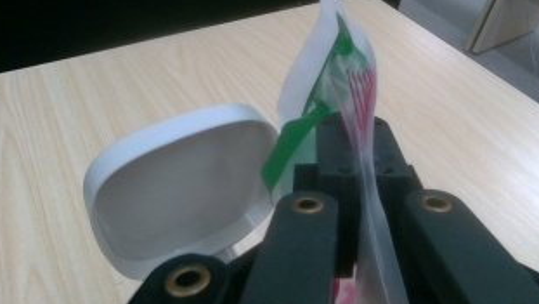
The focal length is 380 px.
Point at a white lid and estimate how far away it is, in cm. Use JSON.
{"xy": [177, 197], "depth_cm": 14.5}
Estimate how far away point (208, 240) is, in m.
0.17
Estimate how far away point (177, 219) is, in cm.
15.4
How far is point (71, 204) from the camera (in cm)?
29.4
